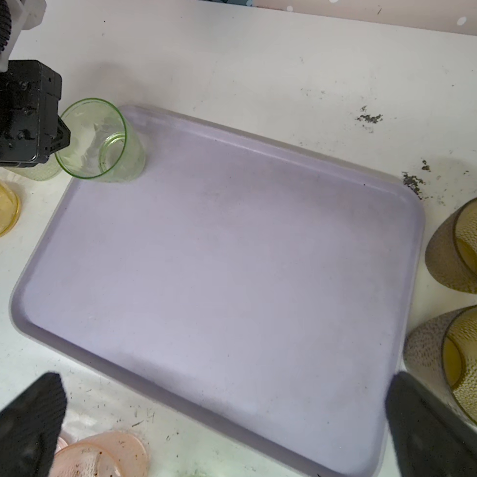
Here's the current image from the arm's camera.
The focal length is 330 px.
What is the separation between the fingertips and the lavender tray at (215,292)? 24.7 centimetres away.
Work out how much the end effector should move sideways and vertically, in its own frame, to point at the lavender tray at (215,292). It's 0.8 centimetres left and 14.4 centimetres down in the gripper's frame.
